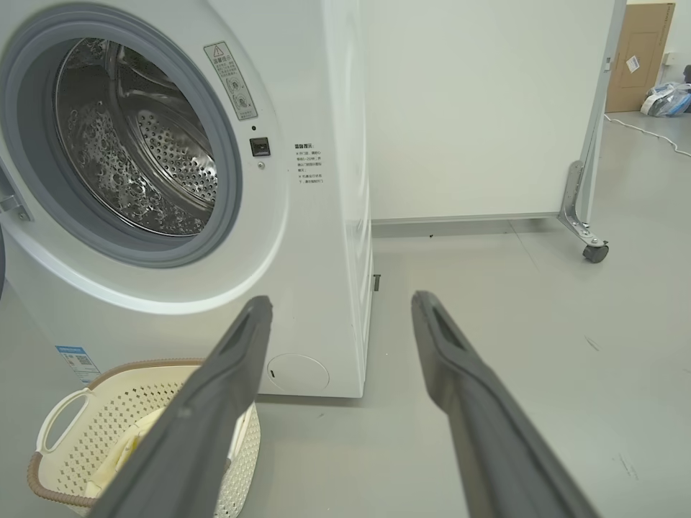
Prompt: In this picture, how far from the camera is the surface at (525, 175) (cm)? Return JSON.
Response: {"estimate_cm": 102.1}

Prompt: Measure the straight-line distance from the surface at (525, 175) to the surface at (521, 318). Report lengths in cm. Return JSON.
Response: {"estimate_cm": 44.3}

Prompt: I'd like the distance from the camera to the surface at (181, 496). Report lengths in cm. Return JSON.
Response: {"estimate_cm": 5.6}

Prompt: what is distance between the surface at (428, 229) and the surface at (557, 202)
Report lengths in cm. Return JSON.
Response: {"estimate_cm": 38.9}

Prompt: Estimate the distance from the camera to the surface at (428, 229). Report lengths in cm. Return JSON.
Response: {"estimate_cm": 121.9}

